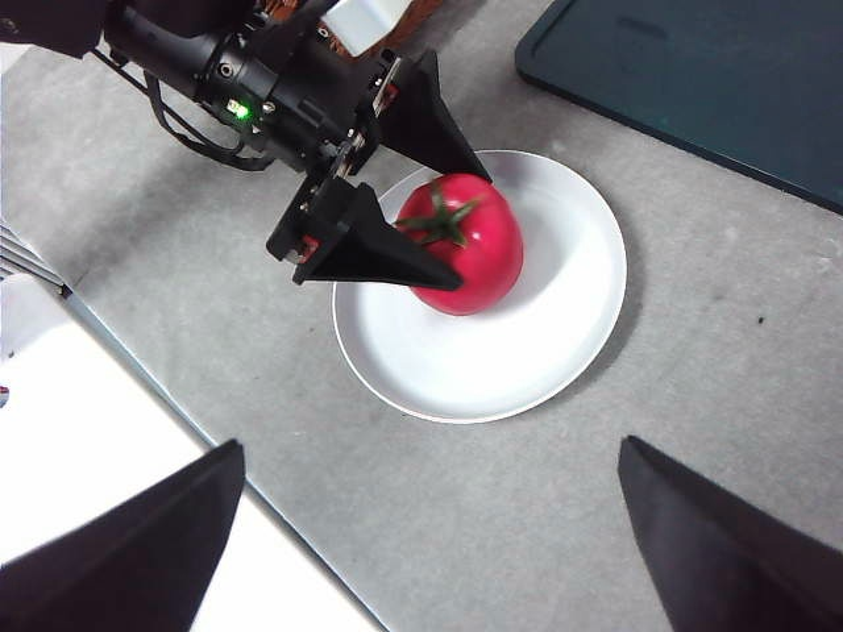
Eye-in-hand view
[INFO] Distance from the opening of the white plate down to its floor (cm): 1.5
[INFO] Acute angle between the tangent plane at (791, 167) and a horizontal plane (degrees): 3
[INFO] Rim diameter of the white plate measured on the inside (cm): 17.5
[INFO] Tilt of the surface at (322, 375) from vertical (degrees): 90
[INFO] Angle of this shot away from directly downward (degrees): 30
